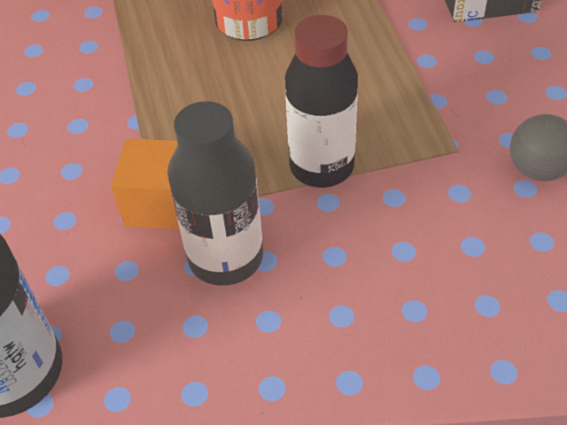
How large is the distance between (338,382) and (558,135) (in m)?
0.20

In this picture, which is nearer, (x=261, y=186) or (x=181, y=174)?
(x=181, y=174)

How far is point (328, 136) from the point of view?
49.6 centimetres

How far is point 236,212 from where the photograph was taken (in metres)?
0.44

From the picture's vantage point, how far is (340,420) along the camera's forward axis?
436 millimetres

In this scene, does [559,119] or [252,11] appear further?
[252,11]

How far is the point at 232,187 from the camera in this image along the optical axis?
429 mm

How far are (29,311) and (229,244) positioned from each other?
0.11 metres

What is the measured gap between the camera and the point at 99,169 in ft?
1.82

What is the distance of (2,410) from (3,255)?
0.10 meters

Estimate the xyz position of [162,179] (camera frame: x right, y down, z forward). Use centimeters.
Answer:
(-7.2, -2.0, 49.1)

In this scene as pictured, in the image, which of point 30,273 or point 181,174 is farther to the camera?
point 30,273

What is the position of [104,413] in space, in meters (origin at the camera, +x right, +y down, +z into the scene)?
(-0.097, 0.109, 0.444)

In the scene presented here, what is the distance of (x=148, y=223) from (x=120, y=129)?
0.308ft

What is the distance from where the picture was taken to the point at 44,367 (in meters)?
0.44

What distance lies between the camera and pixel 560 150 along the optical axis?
1.640 feet

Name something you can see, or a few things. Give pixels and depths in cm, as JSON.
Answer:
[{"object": "bottle", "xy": [322, 103], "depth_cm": 47.3}]

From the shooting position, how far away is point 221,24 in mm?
619
